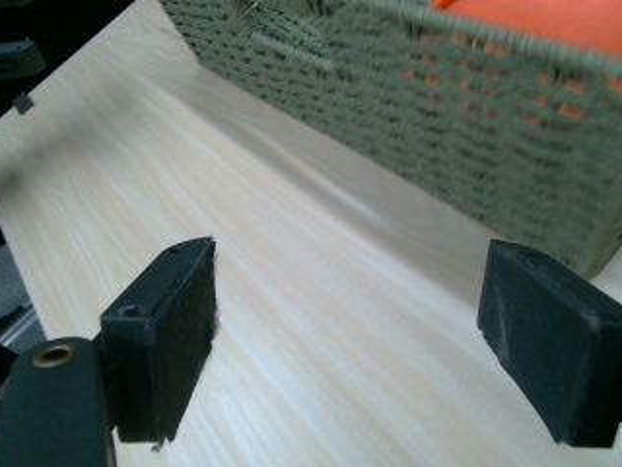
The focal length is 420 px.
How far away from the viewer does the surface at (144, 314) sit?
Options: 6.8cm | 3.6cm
6.8cm
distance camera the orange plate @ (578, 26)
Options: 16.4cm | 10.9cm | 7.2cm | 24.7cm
24.7cm
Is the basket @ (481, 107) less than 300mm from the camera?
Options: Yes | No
Yes
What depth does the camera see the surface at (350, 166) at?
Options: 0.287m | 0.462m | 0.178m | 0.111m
0.287m
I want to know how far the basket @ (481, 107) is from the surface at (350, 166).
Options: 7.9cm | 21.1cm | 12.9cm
12.9cm
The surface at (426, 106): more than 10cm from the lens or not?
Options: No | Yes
Yes
